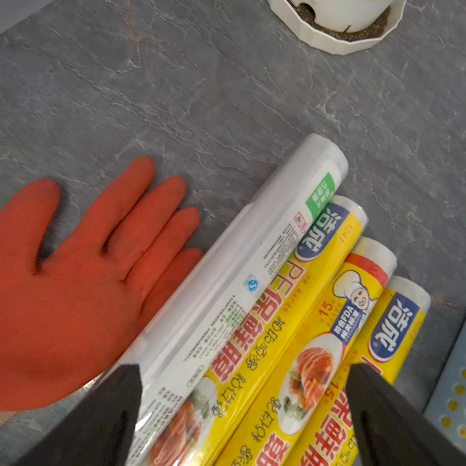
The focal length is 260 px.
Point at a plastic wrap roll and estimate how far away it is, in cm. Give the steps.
Position in the image: (190, 329)
Edge pixels: (190, 274), (246, 315)
Size in pixels = √((246 − 190)² + (315 − 274)²) = 69 px
Physical size ≈ 4.5 cm
Depth = focal length × physical size ÷ size in pixels = 260 × 4.5 ÷ 69 = 17.0 cm
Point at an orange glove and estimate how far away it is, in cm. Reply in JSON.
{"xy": [35, 326], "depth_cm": 17.1}
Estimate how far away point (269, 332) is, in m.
0.18
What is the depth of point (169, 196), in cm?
19.4
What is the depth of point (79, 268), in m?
0.18
